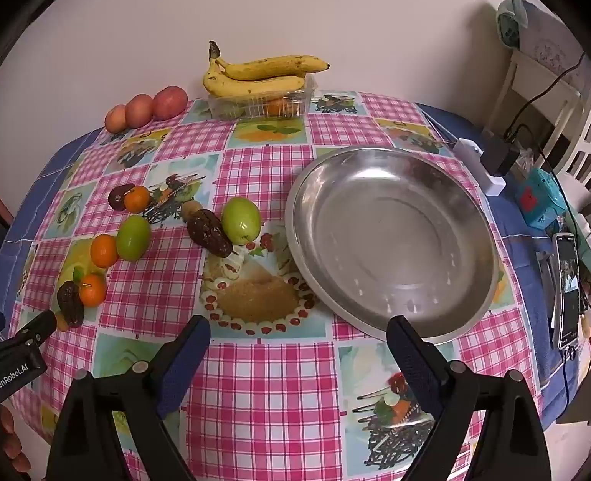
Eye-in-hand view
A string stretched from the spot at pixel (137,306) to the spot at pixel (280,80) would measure 37.4 cm.
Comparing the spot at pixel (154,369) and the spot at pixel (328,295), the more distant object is the spot at pixel (328,295).
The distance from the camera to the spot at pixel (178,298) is 19.6 cm.
